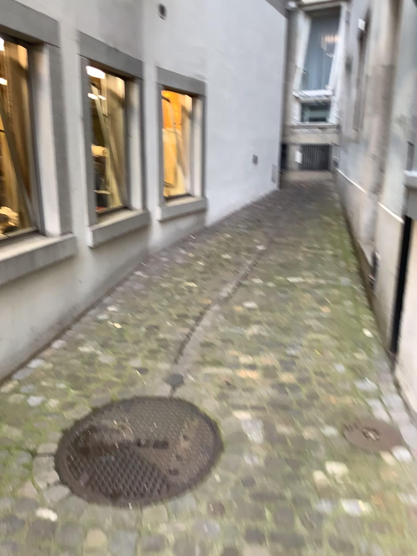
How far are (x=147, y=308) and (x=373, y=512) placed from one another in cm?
223

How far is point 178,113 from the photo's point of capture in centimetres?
482

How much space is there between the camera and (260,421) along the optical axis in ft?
7.38

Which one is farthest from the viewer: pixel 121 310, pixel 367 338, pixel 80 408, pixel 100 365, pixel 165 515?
pixel 121 310

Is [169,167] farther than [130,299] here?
Yes

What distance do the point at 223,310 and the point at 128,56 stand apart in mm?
2196

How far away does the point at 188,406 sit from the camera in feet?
7.86

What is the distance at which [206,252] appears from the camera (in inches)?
194

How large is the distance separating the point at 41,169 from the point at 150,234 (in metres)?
1.71

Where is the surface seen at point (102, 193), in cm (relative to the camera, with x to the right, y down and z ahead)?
(-84, -62, 364)

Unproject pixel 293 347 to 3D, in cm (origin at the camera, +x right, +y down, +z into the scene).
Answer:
(55, 49, 295)

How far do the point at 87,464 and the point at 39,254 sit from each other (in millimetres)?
1276

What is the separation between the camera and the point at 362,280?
4.05 metres

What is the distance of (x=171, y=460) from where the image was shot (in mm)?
2010

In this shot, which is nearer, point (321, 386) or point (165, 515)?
point (165, 515)

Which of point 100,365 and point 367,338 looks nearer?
point 100,365

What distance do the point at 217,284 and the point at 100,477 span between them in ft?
7.62

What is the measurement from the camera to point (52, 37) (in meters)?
2.68

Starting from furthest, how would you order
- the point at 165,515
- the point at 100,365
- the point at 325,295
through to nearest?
the point at 325,295
the point at 100,365
the point at 165,515

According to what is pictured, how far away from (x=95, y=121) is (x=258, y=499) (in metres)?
2.74

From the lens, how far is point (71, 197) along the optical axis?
3012 mm

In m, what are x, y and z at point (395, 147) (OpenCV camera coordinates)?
(1.30, -0.86, 3.17)

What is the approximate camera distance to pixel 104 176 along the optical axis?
12.0ft
